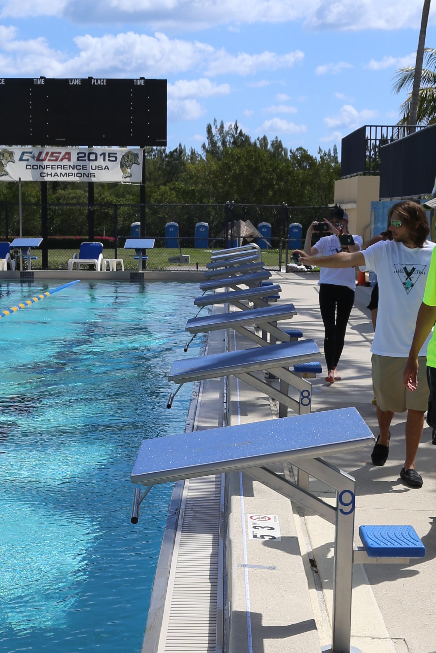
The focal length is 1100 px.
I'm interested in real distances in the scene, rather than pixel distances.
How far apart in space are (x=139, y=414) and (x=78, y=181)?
2330 cm

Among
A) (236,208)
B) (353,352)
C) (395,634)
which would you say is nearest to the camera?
(395,634)

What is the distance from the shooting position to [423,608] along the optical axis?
4763 mm

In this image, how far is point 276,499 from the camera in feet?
21.4

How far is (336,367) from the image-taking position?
11460 millimetres

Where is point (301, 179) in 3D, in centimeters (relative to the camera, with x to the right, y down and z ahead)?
(378, -653, 5056)

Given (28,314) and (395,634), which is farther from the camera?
(28,314)

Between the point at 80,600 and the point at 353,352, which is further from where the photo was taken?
the point at 353,352

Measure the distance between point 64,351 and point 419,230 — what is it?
10.1m

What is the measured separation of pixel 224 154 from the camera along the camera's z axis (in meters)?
64.5

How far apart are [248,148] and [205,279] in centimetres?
3761

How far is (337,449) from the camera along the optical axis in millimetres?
3722

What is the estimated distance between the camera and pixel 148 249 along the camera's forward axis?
35.0 m

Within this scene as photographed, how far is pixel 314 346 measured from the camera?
23.7ft

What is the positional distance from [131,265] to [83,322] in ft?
41.2

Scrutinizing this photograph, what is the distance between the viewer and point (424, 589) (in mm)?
5036

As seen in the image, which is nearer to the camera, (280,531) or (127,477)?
(280,531)

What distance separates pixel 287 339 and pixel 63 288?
57.8 feet

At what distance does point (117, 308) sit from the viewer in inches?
894

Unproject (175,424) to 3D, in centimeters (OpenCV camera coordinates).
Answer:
(-40, 94, 1043)

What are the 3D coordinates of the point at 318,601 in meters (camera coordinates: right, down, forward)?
(0.45, 1.23, 4.85)

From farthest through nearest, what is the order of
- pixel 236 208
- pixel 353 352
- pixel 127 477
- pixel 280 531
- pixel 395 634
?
pixel 236 208, pixel 353 352, pixel 127 477, pixel 280 531, pixel 395 634

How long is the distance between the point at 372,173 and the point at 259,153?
74.8 ft
